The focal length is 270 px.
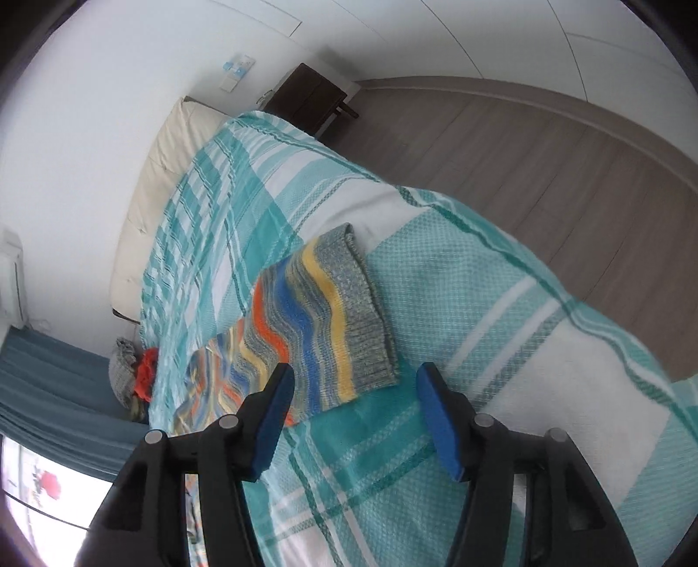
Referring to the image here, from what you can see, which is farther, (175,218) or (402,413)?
(175,218)

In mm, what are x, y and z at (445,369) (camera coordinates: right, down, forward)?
(36, 27, 95)

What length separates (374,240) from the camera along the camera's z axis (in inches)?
5.34

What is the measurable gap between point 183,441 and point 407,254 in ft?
0.391

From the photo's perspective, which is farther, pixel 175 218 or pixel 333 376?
pixel 175 218

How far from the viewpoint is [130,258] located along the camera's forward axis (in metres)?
1.309

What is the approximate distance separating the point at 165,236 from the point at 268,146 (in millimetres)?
1191

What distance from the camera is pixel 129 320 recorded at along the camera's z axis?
1.637 m

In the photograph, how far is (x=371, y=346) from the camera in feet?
0.376

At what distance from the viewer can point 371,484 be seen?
0.315 feet

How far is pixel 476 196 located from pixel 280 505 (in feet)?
2.368

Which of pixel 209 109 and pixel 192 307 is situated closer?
pixel 192 307

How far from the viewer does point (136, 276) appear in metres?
1.388

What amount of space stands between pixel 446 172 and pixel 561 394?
0.782m

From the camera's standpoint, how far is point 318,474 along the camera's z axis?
11.8 centimetres

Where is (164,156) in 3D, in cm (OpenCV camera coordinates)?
(-106.2, -80.5, 107.8)

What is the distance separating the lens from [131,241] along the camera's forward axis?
1.256 metres

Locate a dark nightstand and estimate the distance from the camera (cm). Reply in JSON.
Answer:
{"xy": [309, 98], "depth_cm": 108.9}
